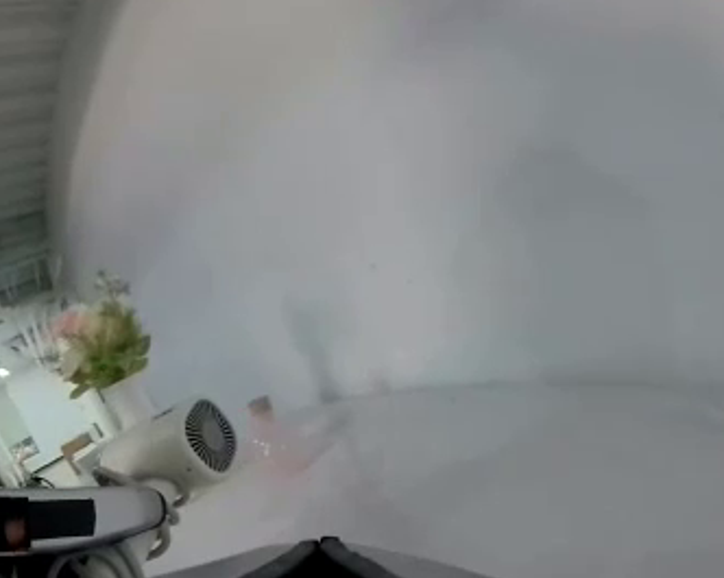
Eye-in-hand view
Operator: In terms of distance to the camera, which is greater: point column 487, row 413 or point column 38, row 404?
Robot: point column 38, row 404
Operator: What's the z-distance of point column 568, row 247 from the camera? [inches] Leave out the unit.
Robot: 14.8
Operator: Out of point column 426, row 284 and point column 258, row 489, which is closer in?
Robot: point column 258, row 489
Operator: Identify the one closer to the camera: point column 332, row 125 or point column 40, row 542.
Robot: point column 40, row 542
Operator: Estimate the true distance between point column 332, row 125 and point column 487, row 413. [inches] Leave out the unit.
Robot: 18.9
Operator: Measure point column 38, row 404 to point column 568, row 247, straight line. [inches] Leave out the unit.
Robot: 178.4
